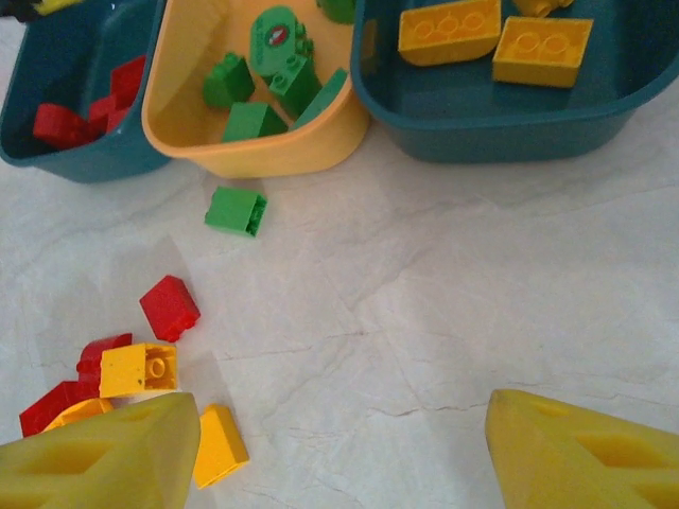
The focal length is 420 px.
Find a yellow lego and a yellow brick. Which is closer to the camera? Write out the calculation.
Yellow lego: at (541, 52), depth ≈ 24.8 cm
Yellow brick: at (144, 366), depth ≈ 27.7 cm
Comparison: 24.8 < 27.7
Closer: yellow lego
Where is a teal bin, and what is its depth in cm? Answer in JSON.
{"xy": [71, 50], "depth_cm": 42.0}
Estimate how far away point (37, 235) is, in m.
0.402
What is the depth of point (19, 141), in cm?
36.4
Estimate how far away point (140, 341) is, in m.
0.323
